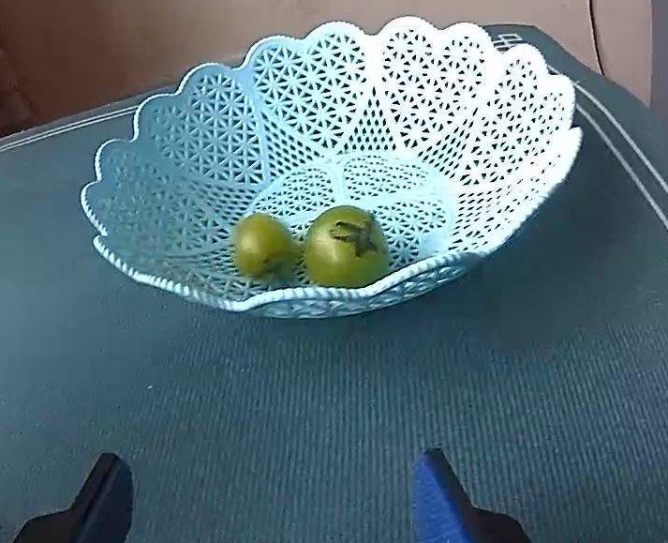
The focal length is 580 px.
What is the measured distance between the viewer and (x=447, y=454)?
17.5 centimetres

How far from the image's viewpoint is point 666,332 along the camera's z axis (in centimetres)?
19.8

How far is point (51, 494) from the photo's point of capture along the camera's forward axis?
0.18 m

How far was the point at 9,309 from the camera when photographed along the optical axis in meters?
0.28

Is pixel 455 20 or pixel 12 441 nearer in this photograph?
pixel 12 441

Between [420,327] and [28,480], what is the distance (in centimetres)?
16.6

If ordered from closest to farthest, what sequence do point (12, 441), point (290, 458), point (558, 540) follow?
point (558, 540) < point (290, 458) < point (12, 441)

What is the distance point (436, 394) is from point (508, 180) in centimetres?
10.5

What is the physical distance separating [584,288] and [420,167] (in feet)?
0.36

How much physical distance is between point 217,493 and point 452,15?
1426 millimetres

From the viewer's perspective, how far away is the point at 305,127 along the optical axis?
1.059ft

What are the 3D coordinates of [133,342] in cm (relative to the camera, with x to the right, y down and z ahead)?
(-8.8, 3.1, 24.2)

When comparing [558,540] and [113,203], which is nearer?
[558,540]

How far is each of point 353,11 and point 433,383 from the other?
4.330ft

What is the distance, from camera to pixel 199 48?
1.34m

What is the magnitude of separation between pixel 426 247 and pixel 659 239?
0.11 meters

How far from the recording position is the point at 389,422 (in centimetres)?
19.1

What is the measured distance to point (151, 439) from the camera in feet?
0.65

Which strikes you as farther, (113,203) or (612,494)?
(113,203)

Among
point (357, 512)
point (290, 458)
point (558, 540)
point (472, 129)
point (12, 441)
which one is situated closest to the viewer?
point (558, 540)

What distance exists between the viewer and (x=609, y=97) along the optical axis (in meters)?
0.33

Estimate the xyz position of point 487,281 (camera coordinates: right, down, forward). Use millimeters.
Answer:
(64, 4, 234)

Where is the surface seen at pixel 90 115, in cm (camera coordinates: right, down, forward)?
(-22.3, -14.9, 48.8)
